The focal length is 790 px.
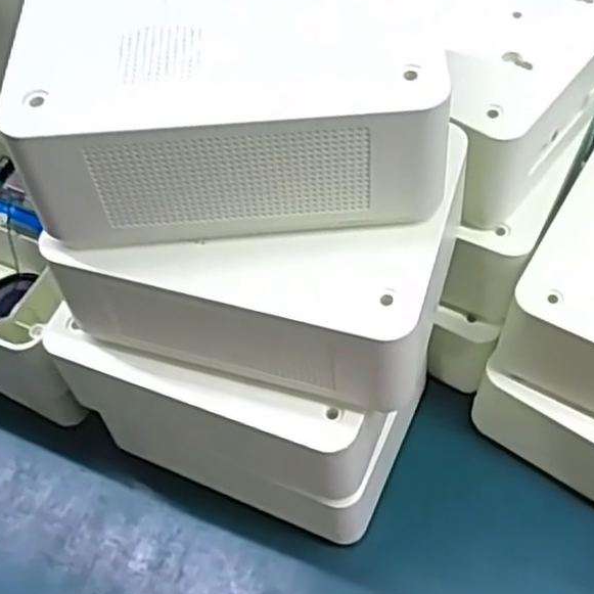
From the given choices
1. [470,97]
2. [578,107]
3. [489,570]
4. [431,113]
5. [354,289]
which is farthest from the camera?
[489,570]

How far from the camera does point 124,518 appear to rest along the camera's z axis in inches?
15.68

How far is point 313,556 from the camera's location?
0.380 m

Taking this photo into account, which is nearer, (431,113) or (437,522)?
(431,113)

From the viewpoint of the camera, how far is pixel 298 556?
38.1 centimetres

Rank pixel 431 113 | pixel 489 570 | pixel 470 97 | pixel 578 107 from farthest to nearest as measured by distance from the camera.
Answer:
pixel 489 570, pixel 578 107, pixel 470 97, pixel 431 113

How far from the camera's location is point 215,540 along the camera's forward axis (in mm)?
390

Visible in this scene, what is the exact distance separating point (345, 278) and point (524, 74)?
0.122 m

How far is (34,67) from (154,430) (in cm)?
19.1

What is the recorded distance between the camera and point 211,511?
1.296 feet

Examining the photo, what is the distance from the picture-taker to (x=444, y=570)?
377mm

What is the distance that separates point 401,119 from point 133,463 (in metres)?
0.256

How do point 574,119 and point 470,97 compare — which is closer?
point 470,97

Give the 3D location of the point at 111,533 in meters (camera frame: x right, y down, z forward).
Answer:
(-0.091, 0.116, 0.394)

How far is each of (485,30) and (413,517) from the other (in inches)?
9.07

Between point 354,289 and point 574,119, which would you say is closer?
point 354,289

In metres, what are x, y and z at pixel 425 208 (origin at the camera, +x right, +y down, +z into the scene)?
(0.045, -0.031, 0.271)

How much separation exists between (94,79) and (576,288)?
0.208 meters

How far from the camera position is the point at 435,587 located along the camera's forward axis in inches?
14.68

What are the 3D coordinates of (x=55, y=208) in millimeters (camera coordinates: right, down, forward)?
(-80, -29, 263)

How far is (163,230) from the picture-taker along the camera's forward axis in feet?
0.896

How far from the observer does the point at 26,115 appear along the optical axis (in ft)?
0.787

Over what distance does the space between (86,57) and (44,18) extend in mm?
27
